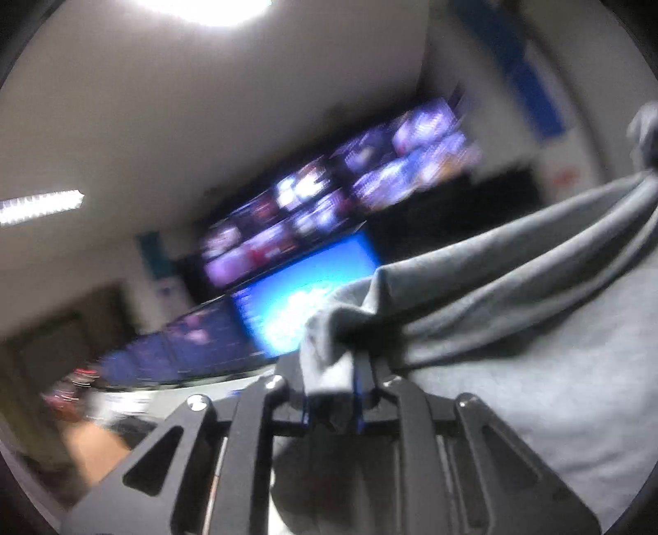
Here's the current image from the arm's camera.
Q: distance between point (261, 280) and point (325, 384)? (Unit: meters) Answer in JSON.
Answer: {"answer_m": 0.763}
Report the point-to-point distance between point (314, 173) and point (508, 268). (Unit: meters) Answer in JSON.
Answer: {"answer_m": 3.392}
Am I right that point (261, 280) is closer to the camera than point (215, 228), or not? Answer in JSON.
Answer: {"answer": true}
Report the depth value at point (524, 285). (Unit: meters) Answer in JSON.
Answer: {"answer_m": 0.101}
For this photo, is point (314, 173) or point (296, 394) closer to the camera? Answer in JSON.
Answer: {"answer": "point (296, 394)"}
